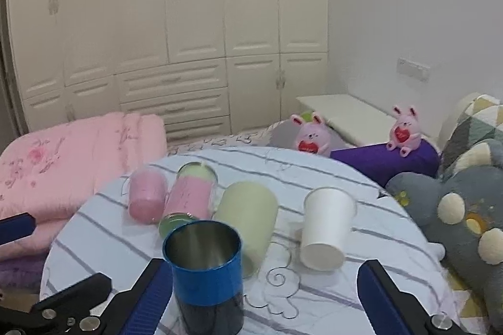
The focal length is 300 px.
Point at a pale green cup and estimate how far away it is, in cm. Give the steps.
Pixel: (248, 205)
Edges: (212, 217), (271, 237)
Span in the image = sqrt((271 - 212)^2 + (237 - 217)^2) = 62 px
Physical span ≈ 7.4 cm
Depth = focal length * physical span / span in the image = 300 * 7.4 / 62 = 35.8 cm
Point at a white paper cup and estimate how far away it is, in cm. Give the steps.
Pixel: (329, 207)
Edges: (324, 271), (332, 187)
Span in the image = sqrt((332 - 324)^2 + (271 - 187)^2) = 84 px
Physical span ≈ 10.2 cm
Depth = focal length * physical span / span in the image = 300 * 10.2 / 84 = 36.4 cm
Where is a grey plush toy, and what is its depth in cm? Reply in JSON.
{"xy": [489, 217], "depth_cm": 60.5}
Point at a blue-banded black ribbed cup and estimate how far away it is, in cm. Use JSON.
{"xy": [203, 251], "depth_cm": 26.1}
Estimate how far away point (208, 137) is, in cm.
217.4
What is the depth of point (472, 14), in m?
0.817
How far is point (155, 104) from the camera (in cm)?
194.6
